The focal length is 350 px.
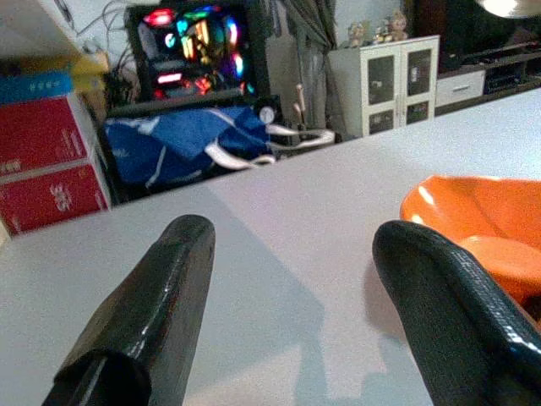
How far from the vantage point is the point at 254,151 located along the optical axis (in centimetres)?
82.8

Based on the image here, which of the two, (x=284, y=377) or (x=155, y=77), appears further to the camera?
(x=155, y=77)

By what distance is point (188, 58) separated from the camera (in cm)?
114.7

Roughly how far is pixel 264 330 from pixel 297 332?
0.030 metres

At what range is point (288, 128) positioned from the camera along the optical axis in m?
0.901

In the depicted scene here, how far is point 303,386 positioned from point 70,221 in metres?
0.506

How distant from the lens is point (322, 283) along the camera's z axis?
352mm

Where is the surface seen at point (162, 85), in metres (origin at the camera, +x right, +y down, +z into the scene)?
(-0.369, -0.385, 1.130)

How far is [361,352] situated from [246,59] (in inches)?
42.58

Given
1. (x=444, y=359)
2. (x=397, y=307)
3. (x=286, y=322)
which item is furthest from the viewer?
(x=286, y=322)

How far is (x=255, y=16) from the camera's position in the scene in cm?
108.6

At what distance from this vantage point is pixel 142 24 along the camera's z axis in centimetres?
103.6

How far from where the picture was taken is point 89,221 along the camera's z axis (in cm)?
57.2

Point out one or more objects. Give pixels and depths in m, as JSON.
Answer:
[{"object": "blue bag", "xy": [187, 139], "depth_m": 0.728}, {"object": "orange plate", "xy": [473, 212], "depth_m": 0.379}]

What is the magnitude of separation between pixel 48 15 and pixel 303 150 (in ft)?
2.031

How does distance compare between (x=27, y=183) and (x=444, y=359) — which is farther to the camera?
(x=27, y=183)

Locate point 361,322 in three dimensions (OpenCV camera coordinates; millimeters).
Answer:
(75, 104, 299)

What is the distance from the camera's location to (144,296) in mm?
64
